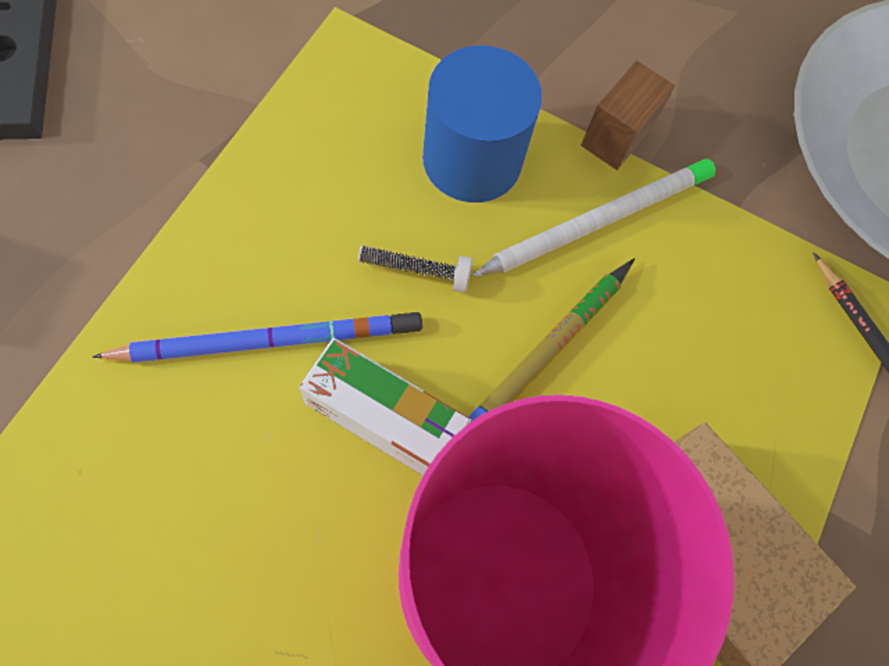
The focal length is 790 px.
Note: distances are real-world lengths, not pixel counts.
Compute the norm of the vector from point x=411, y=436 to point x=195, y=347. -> 3.8 inches.
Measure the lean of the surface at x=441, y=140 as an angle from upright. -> 0°.
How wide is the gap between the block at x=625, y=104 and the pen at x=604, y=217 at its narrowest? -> 0.6 inches.
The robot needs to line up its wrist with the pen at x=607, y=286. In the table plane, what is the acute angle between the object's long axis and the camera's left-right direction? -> 47°.
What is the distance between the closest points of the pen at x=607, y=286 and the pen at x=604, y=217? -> 0.8 inches.
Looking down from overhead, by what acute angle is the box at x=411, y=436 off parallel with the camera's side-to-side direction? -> 31°.
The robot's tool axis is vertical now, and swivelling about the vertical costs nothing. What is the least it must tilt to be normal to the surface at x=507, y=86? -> 0°.
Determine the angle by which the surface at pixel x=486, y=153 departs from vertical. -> 0°.
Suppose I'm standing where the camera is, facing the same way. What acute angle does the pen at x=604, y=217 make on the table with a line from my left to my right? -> 28°.
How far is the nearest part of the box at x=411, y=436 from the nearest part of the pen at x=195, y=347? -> 0.3 inches.
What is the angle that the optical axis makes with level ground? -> 69°.
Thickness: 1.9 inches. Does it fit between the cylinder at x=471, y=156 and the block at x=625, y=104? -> No.
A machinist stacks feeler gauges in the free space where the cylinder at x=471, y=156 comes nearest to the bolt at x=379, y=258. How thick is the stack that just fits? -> 1.3 inches.
